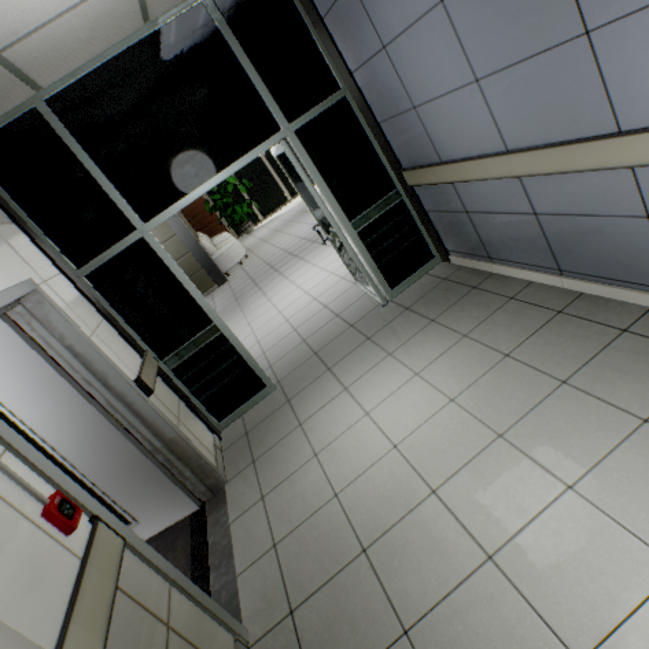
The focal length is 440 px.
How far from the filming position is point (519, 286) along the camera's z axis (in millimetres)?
3613

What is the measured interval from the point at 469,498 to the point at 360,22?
3399mm

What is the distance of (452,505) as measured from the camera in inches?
93.1

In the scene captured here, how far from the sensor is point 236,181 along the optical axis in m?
15.2

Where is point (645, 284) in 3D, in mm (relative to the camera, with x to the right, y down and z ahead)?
(1923, -240, 2586)

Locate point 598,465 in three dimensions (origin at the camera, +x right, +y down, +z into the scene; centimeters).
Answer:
(130, 67, 207)

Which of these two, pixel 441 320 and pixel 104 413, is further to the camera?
pixel 441 320

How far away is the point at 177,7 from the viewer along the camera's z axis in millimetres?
3549

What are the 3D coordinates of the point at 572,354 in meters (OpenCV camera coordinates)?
(1.54, 0.18, 2.70)

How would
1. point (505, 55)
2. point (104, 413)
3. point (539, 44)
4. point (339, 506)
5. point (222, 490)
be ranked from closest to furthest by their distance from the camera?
point (539, 44) → point (505, 55) → point (339, 506) → point (104, 413) → point (222, 490)

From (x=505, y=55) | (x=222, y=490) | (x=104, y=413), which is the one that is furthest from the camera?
(x=222, y=490)

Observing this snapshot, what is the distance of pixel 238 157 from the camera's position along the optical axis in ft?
13.1

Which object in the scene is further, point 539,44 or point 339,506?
point 339,506

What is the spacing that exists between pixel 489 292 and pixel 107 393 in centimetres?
317

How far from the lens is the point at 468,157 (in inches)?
127

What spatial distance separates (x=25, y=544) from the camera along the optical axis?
160cm

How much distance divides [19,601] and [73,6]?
3159mm

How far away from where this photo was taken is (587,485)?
2.04 metres

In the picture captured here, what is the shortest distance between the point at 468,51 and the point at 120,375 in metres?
3.20

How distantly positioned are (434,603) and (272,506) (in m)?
1.46

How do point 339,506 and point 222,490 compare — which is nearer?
point 339,506

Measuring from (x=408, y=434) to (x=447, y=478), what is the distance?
1.66 feet

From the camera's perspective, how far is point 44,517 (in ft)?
5.77
